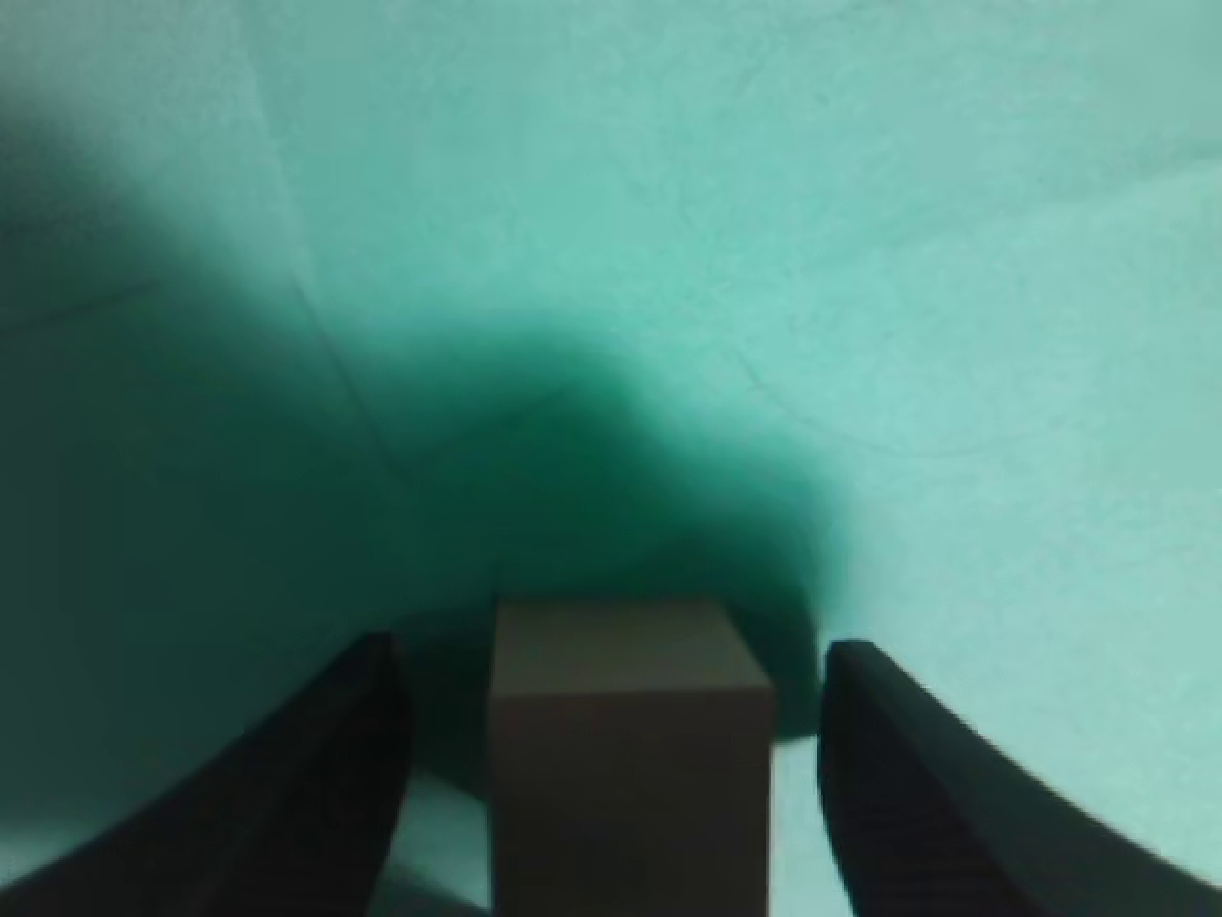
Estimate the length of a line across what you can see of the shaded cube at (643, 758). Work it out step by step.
Actual size ≈ 2.9 cm
Edges: (489, 758), (770, 758)
Apparent size = 770 - 489 = 281 px
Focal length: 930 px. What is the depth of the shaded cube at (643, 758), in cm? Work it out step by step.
Depth = focal length · actual size / apparent size = 930 · 2.9 / 281 = 9.6 cm
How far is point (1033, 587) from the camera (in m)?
0.13
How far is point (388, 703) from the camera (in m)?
0.11
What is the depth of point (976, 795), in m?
0.08
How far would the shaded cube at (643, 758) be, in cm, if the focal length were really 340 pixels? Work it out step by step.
Depth = focal length · actual size / apparent size = 340 · 2.9 / 281 = 3.5 cm
